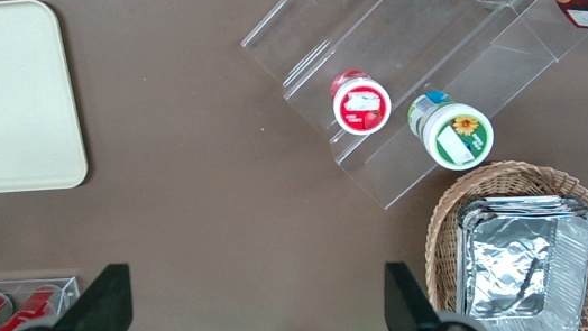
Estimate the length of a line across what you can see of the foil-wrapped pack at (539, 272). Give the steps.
True size ~ 16.7 cm
Edge pixels: (458, 271), (587, 273)
Size in the image = sqrt((587 - 458)**2 + (273 - 271)**2) = 129 px
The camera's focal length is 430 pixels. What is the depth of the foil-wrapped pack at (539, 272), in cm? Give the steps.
Distance from the camera = focal length * true size / size in the image = 430 * 16.7 / 129 = 55.7 cm
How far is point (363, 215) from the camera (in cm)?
63.3
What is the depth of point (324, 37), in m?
0.570
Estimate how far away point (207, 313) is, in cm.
68.3
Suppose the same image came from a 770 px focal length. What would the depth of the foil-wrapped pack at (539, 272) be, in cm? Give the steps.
Distance from the camera = focal length * true size / size in the image = 770 * 16.7 / 129 = 99.7 cm
